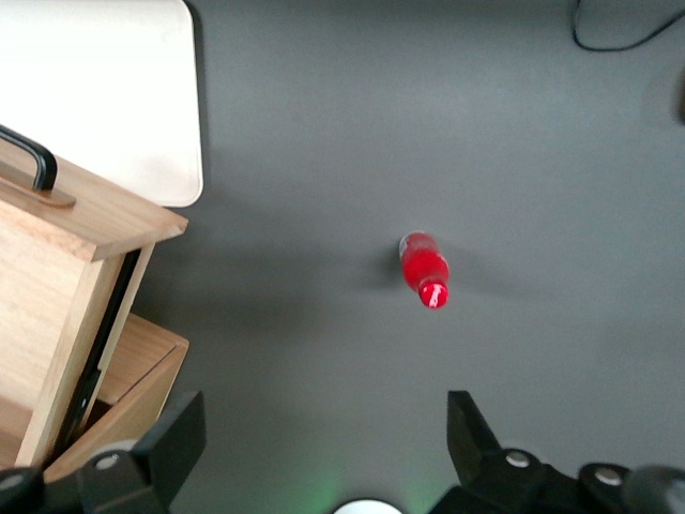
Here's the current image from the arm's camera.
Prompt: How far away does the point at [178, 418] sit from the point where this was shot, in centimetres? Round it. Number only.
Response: 12

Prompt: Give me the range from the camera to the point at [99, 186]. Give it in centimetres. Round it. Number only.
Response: 39

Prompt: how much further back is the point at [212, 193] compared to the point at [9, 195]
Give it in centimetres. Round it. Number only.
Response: 29

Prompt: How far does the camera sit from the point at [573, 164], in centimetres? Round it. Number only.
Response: 55

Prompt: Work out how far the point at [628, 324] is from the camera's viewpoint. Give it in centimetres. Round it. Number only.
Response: 60

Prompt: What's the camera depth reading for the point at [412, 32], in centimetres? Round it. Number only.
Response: 51

